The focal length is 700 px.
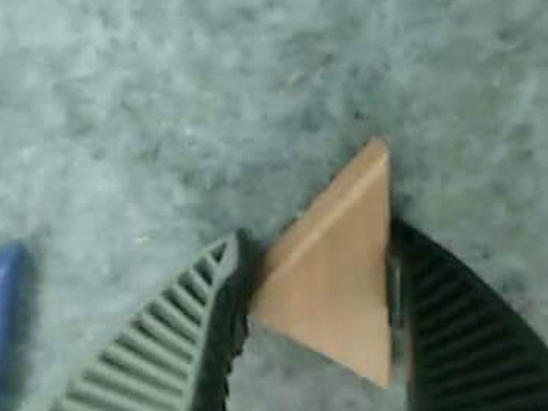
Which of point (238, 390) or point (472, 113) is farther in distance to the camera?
point (238, 390)

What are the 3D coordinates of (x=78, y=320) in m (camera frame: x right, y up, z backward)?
(-0.033, -0.019, -0.123)

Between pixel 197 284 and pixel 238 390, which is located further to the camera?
pixel 238 390

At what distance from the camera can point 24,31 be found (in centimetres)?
10.0

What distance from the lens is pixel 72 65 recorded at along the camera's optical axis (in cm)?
10.2

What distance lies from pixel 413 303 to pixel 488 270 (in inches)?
0.81

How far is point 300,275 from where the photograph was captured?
0.110m

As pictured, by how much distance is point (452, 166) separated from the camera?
0.107 meters

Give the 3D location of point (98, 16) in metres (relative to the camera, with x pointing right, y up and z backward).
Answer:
(-0.024, 0.026, -0.098)

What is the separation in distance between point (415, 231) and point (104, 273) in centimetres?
5.1

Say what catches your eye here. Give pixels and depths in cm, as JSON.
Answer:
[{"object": "tan triangle", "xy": [337, 289], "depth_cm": 11.2}]

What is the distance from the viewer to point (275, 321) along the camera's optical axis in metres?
0.114

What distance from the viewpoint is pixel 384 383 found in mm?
125

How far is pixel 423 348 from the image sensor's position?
9.5cm

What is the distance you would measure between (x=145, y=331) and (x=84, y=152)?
0.092 ft

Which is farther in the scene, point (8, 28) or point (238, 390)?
point (238, 390)

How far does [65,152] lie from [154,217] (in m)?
0.016

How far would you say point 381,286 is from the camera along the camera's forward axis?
113mm
